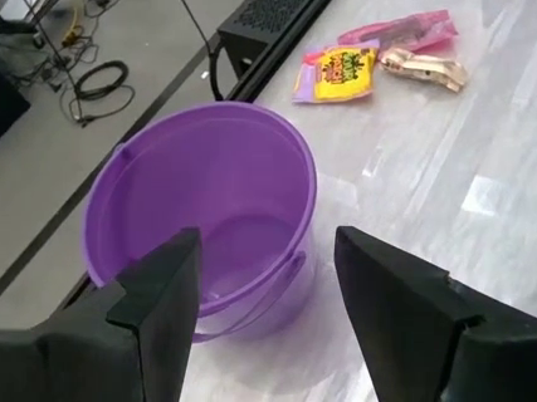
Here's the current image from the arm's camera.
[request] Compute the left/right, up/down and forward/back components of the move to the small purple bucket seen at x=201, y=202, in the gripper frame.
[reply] left: 3.8 cm / down: 7.4 cm / forward: 20.7 cm
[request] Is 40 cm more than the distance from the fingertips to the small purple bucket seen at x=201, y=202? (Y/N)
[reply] Y
